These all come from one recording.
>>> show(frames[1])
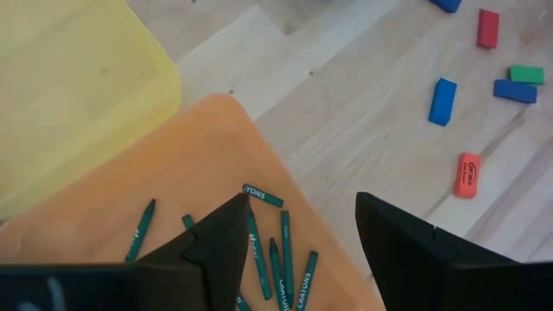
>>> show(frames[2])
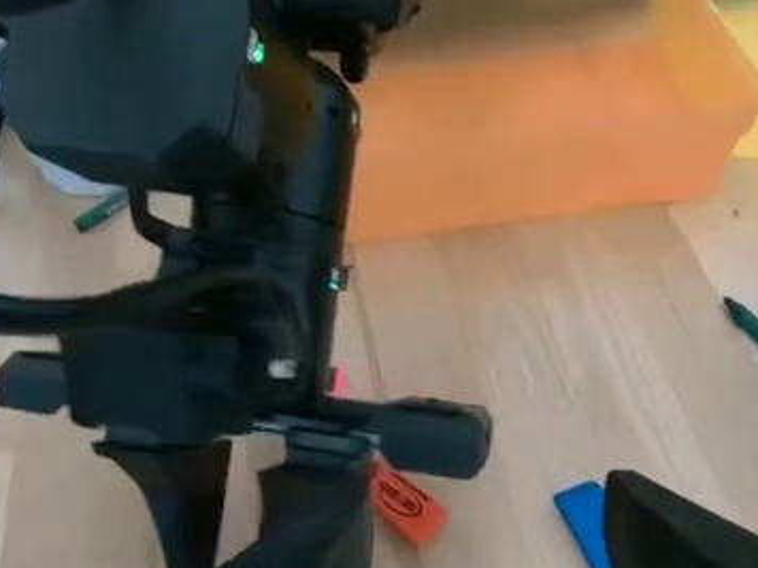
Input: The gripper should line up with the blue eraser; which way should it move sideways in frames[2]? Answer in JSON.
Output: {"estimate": "right"}
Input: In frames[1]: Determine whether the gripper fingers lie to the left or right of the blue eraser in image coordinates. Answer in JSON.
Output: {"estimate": "left"}
